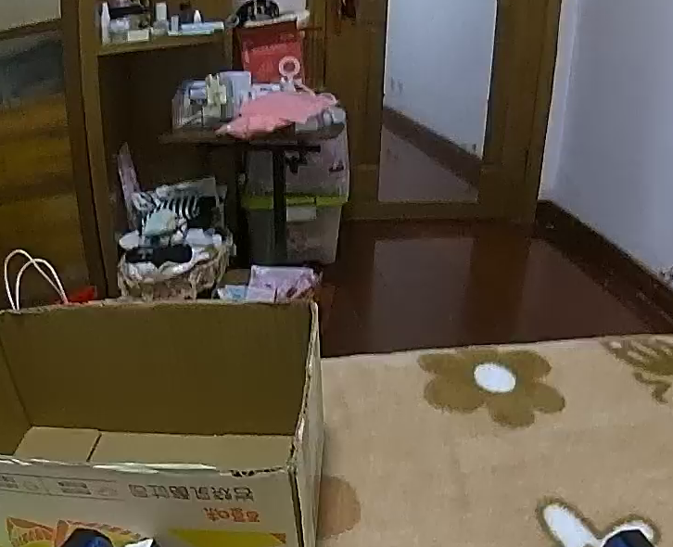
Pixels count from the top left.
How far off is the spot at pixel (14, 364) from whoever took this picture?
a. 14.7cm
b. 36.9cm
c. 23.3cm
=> b
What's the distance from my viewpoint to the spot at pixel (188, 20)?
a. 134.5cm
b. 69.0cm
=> a
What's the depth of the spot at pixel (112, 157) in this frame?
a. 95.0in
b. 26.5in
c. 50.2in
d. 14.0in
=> c
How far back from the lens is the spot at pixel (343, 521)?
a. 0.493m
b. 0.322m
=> b
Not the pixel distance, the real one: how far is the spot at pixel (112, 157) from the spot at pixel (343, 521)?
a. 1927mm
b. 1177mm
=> b
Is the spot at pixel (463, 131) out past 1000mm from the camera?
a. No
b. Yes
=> b
